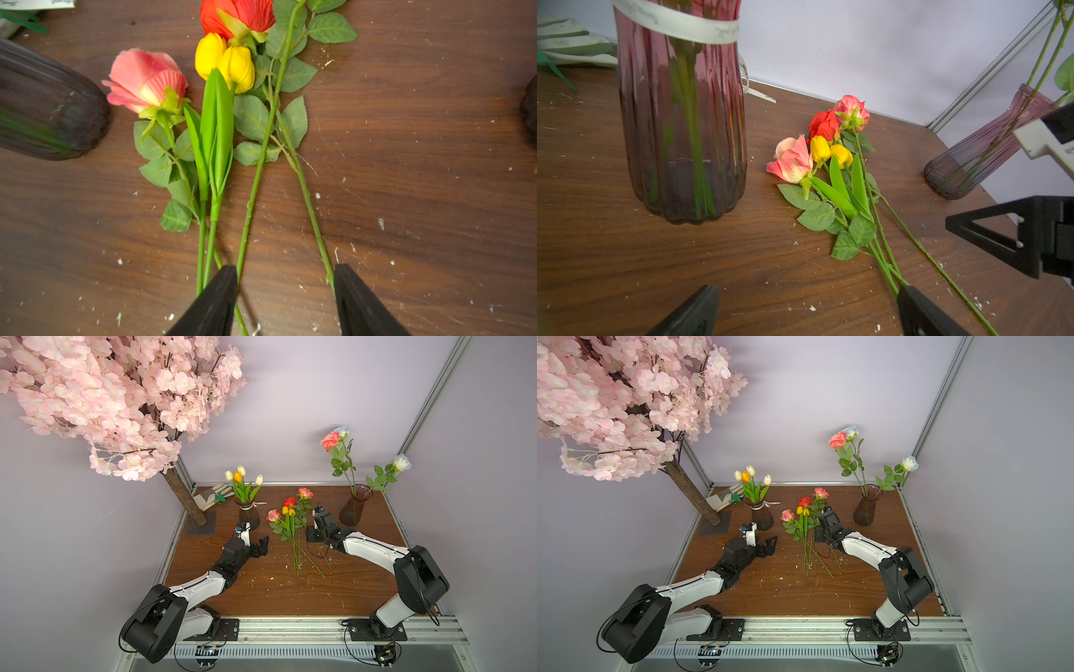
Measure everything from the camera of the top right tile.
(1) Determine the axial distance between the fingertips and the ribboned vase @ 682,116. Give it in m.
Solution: Something like 0.064 metres.
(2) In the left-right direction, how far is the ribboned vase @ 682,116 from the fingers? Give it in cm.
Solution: Estimate: 8.0 centimetres to the left.
